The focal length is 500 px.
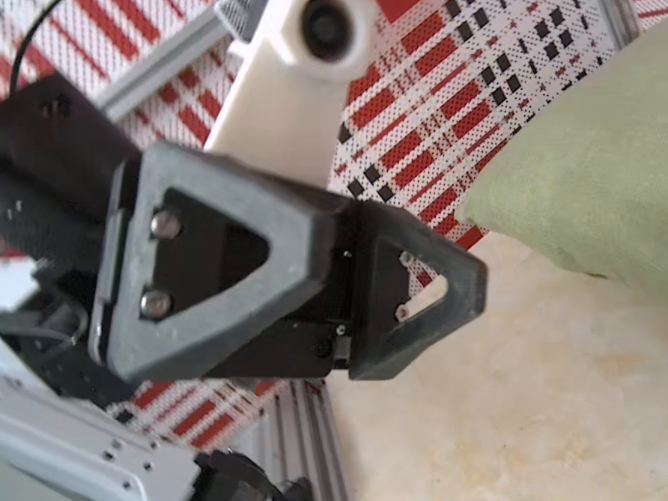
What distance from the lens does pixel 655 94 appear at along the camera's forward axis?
0.42 metres

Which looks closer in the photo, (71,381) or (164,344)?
(164,344)

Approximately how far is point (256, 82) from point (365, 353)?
0.10 m

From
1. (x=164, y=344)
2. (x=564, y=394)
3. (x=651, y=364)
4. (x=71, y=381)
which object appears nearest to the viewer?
(x=164, y=344)

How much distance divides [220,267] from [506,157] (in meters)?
0.49

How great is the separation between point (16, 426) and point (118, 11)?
427 mm

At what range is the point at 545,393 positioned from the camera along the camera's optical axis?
46.1 centimetres

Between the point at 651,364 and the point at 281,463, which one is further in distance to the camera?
the point at 281,463

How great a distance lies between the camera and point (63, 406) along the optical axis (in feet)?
1.58

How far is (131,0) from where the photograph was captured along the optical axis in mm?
662

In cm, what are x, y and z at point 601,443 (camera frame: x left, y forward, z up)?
(-22.7, 38.0, -15.4)

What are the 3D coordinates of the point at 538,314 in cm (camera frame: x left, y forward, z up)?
(-23.9, 54.8, -6.9)

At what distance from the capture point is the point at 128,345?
162 mm

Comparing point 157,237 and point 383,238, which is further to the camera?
point 383,238

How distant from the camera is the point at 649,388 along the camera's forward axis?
0.38m

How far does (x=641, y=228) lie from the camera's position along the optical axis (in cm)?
35.2

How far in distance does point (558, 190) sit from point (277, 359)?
1.267ft

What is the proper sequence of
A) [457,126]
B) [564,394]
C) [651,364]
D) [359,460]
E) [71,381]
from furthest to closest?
[457,126] → [359,460] → [564,394] → [651,364] → [71,381]

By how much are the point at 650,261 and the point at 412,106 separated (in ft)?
1.54

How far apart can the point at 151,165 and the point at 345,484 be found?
1.630 ft

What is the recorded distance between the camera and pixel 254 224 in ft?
0.44

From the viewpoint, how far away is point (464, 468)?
46.9 cm

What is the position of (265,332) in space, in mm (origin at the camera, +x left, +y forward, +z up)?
(21, 185, -27)
